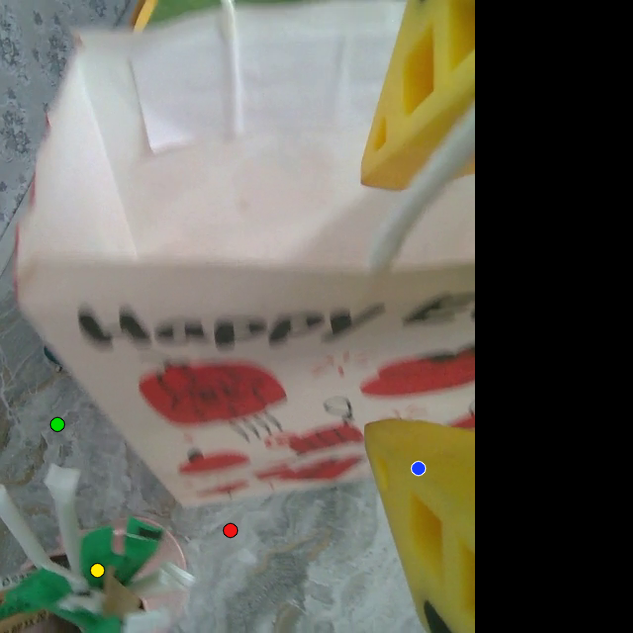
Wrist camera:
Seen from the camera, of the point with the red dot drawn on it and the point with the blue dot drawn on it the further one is the point with the red dot drawn on it.
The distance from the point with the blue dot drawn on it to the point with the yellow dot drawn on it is 137 millimetres.
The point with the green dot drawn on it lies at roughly 354 millimetres from the camera.
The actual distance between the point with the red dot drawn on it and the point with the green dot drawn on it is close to 180 millimetres.
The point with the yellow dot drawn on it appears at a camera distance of 147 millimetres.
